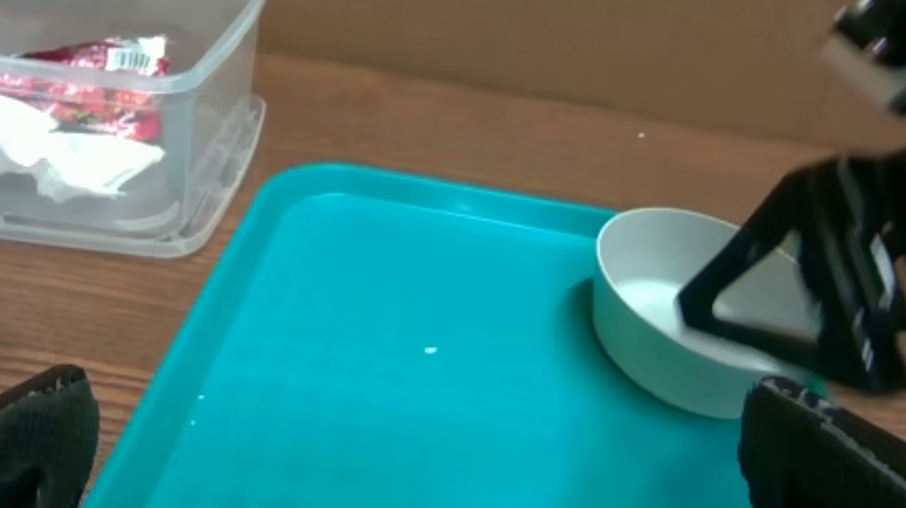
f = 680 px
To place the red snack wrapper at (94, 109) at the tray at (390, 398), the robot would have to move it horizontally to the right in the image.
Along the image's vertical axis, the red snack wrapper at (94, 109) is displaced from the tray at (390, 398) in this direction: up.
